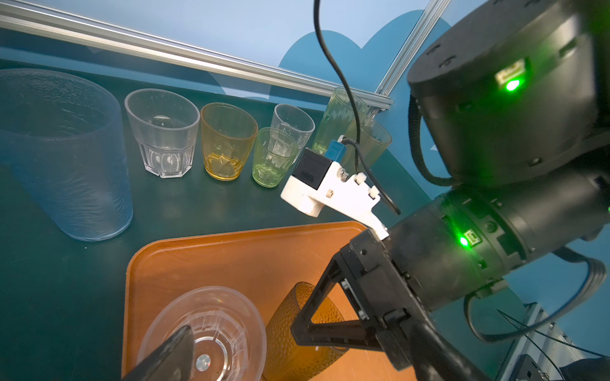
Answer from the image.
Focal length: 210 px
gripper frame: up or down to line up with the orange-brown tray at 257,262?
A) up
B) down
B
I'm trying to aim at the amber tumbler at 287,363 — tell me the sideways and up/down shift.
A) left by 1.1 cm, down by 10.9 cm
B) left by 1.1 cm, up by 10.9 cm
A
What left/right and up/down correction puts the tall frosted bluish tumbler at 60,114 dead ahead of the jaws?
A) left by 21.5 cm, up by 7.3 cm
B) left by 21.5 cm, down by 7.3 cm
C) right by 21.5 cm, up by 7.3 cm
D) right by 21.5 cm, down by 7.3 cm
A
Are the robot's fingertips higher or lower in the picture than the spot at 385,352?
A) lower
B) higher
B
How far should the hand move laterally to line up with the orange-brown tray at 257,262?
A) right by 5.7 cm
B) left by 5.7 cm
B
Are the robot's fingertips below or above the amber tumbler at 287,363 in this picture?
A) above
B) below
A
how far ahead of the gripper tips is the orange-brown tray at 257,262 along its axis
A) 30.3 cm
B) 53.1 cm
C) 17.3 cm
C
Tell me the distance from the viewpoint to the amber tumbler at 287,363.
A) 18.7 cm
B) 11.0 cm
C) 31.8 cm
A
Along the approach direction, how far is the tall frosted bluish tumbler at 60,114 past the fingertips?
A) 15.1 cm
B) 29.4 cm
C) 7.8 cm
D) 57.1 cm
A
